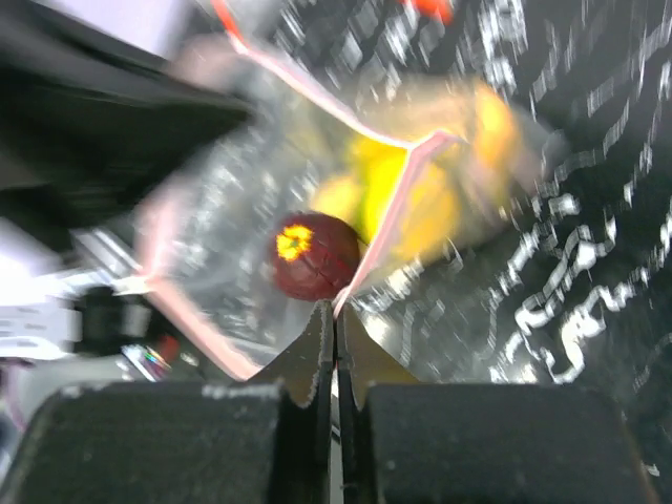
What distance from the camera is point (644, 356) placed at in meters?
0.34

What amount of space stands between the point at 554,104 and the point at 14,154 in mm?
423

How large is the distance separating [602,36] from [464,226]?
0.21 metres

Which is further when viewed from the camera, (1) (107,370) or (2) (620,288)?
(1) (107,370)

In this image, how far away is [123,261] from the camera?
25.52 inches

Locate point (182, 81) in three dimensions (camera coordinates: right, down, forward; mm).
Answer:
(-63, -70, 164)

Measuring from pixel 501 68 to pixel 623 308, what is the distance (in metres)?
0.26

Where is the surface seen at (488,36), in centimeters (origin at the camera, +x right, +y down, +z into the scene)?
(15.6, -23.2, 42.9)

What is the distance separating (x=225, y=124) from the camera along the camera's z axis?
18.2 cm

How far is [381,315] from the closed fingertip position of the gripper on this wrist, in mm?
308

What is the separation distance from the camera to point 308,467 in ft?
0.19

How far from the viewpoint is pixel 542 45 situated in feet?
1.32

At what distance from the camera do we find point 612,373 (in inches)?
13.65

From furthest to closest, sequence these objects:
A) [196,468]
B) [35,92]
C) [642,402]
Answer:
[642,402] > [35,92] > [196,468]

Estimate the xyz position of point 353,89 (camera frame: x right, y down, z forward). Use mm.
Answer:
(16, -203, 500)

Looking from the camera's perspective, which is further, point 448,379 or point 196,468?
point 448,379

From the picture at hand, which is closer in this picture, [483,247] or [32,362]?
[483,247]

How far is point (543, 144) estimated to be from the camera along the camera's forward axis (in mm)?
393

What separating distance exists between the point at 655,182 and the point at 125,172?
40.1cm

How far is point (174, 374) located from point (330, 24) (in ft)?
1.70

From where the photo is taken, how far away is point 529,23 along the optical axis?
41.0cm

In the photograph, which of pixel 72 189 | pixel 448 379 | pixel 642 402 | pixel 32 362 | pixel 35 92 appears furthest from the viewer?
pixel 32 362

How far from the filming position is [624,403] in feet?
1.12

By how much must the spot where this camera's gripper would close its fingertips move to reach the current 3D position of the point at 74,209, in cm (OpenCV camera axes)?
(-9.6, -3.7, 0.1)

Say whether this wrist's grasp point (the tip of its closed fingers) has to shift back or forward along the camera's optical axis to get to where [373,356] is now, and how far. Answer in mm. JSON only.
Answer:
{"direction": "back", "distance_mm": 57}

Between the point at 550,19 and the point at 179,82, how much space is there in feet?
1.31

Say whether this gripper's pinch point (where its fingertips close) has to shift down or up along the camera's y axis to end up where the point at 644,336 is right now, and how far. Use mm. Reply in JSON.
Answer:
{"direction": "down", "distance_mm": 47}
